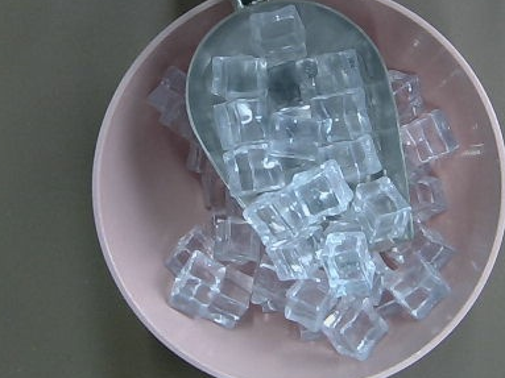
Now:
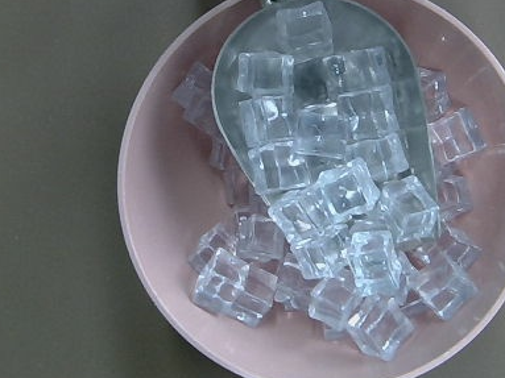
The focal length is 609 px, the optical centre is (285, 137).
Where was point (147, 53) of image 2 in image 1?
[124, 57]
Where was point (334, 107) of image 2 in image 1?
[307, 109]
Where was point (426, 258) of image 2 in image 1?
[401, 258]
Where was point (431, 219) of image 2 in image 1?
[404, 219]
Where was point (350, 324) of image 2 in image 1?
[325, 325]
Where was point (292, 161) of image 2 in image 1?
[266, 163]
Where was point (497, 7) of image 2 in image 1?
[471, 10]
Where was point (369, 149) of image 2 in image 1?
[343, 151]
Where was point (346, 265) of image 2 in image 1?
[320, 266]
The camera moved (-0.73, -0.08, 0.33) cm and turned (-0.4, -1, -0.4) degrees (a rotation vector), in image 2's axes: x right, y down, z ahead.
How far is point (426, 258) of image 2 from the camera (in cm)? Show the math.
Match in image 1: (401, 258)
Lens distortion: small
With the camera's turn undone = (401, 258) rotated by (0.4, 1, 0.4) degrees = (411, 255)
Shift in x = 411 − 426 = -15 px
Pixels from centre = 411 − 285 = 126 px
Depth = (focal length × move right − pixels from centre × move ahead) ÷ shift = (609 × (-0.73) − 126 × 0.33) ÷ (-15) = (-444.57 − 41.58) ÷ (-15) = -486.15 ÷ (-15) = 32.4 cm
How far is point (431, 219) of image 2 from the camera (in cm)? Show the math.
Match in image 1: (404, 219)
Lens distortion: small
With the camera's turn undone = (404, 219) rotated by (0.4, 1, 0.4) degrees = (414, 216)
Shift in x = 414 − 431 = -17 px
Pixels from centre = 414 − 285 = 129 px
Depth = (focal length × move right − pixels from centre × move ahead) ÷ shift = (609 × (-0.73) − 129 × 0.33) ÷ (-17) = (-444.57 − 42.57) ÷ (-17) = -487.14 ÷ (-17) = 28.7 cm
